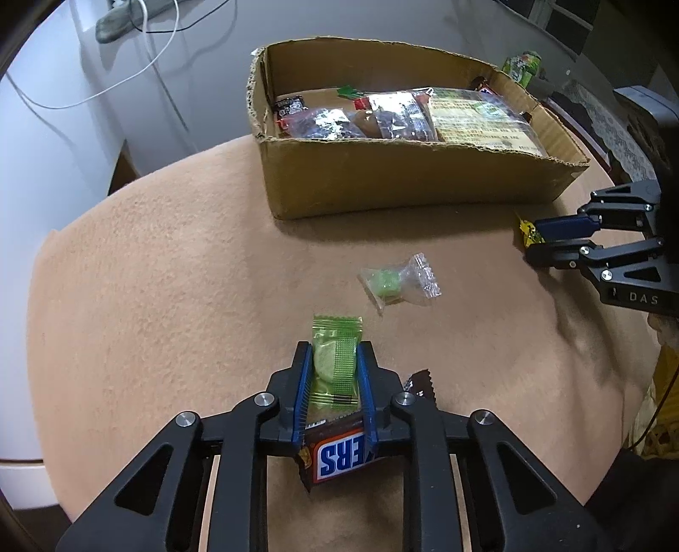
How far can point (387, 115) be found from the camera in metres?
0.123

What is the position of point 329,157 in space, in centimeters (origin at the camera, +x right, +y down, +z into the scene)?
(-0.2, -5.2, 10.0)

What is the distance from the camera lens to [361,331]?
0.412 feet

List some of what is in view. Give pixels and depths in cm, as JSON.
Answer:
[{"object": "tan cloth", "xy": [170, 297], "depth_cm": 12.8}, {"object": "green candy", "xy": [335, 361], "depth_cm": 11.8}, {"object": "cardboard box", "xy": [382, 178], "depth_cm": 11.9}]

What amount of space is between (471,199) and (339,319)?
0.394 ft

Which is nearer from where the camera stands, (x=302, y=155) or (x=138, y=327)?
(x=302, y=155)

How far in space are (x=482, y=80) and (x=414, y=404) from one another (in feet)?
1.050

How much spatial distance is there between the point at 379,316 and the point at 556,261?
4.87 inches

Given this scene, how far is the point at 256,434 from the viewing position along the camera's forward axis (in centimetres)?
6.2

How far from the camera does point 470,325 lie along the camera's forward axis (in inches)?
5.14

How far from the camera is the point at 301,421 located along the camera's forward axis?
7.5 cm

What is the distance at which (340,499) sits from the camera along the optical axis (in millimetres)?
93

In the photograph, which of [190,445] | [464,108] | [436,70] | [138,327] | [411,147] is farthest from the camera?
[436,70]

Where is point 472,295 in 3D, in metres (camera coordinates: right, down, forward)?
(0.080, 0.008, 0.137)

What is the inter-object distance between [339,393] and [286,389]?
1.47 inches

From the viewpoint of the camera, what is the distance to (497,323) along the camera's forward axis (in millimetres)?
131

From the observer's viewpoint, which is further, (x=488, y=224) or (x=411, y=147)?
(x=488, y=224)

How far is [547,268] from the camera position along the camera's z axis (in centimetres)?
14.8
